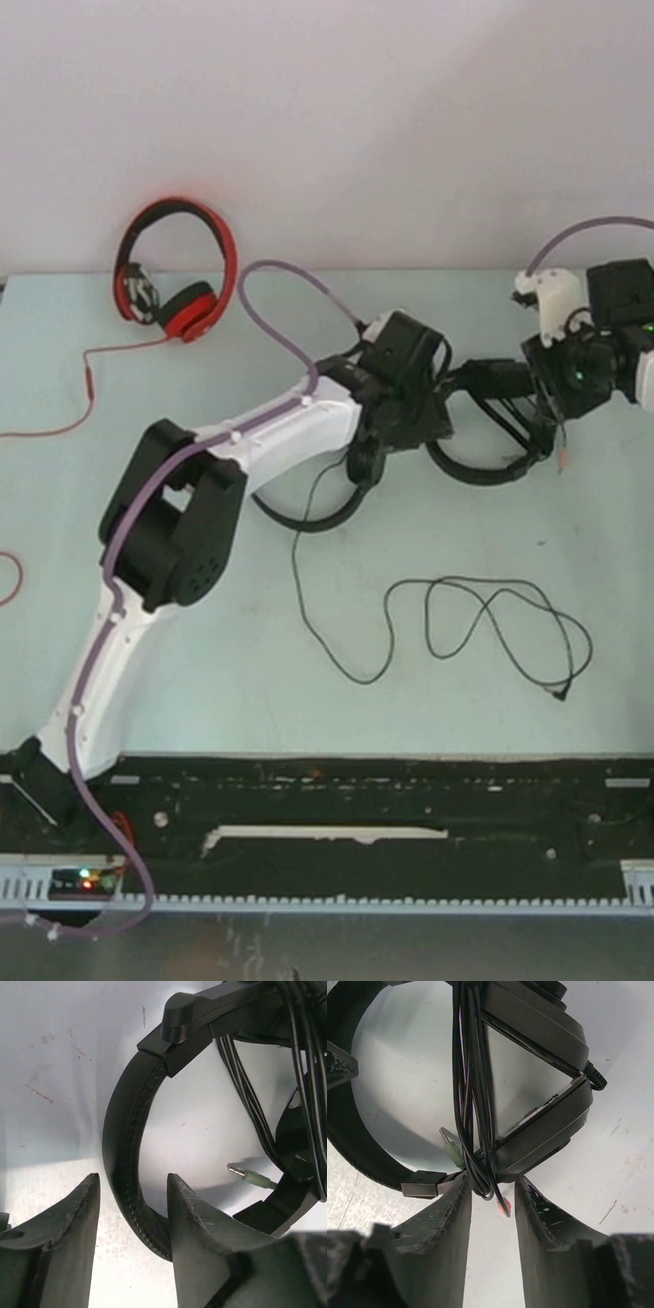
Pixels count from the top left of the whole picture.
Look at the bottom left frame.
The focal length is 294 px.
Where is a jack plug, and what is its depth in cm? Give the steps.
Position in the image: (249, 1176)
Opposite edges: (227, 1166), (274, 1187)
Size in the image = sqrt((274 - 227)^2 + (1187 - 1166)^2) = 51 px
Real size ≈ 3.9 cm
Depth = focal length * real size / size in the image = 294 * 3.9 / 51 = 22.5 cm
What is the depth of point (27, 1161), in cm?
14.8
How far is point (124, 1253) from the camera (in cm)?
19.3
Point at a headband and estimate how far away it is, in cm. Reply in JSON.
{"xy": [127, 1131], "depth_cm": 12.6}
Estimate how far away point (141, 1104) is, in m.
0.124
